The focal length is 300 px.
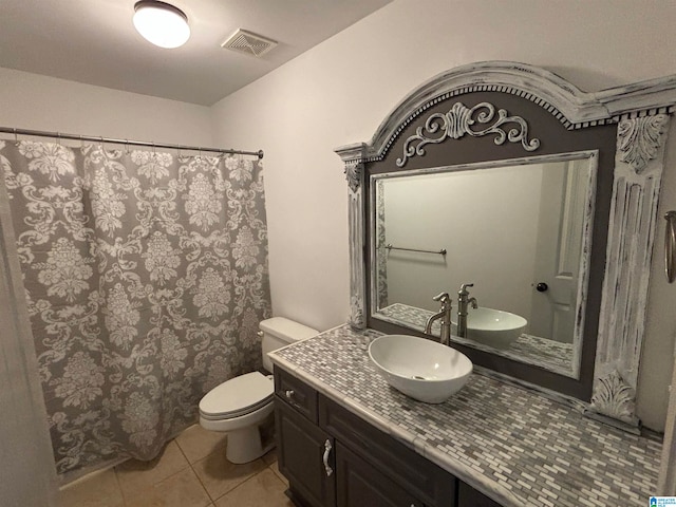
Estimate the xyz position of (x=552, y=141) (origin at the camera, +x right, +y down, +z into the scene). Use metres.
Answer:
(0.73, -0.38, 1.02)

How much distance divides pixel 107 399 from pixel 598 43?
9.30ft

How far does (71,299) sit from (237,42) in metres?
1.68

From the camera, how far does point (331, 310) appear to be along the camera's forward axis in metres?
1.92

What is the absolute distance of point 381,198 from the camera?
156 centimetres

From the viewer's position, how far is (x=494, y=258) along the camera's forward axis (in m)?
1.25

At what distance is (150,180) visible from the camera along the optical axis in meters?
1.88

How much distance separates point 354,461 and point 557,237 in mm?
1103

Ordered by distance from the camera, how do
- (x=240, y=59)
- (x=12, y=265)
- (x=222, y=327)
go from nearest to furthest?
(x=12, y=265) → (x=240, y=59) → (x=222, y=327)

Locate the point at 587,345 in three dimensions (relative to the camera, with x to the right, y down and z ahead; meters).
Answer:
(0.83, 0.31, 1.01)

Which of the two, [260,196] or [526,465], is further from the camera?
[260,196]

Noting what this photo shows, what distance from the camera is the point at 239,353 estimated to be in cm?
236

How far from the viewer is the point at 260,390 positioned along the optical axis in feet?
6.19

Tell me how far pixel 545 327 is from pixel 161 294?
2087 millimetres

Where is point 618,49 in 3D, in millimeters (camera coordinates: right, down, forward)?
(839, -612, 902)

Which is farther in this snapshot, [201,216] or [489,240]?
[201,216]

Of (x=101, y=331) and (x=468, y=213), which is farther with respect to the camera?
(x=101, y=331)

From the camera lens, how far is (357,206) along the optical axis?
1616 mm

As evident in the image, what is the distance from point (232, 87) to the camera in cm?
226

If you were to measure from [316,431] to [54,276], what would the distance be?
160 cm

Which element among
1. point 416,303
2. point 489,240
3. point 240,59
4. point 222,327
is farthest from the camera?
point 222,327

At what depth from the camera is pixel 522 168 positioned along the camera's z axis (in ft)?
3.68

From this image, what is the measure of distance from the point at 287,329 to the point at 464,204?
1.37 metres
